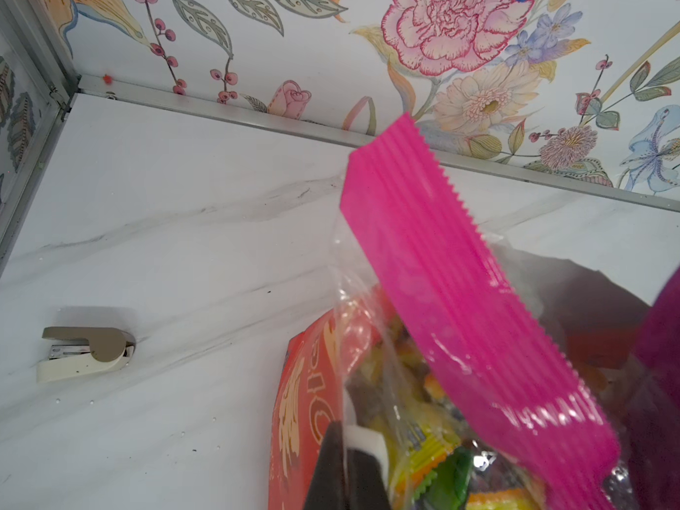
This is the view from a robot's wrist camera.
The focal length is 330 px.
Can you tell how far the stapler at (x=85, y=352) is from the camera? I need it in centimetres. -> 27.9 cm
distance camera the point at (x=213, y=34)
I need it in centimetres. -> 37.4 cm
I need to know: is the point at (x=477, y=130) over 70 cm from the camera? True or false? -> false
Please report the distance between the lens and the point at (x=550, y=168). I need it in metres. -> 0.575 m
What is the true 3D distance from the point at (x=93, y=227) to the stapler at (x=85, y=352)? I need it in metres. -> 0.125 m
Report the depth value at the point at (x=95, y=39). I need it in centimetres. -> 38.0 cm
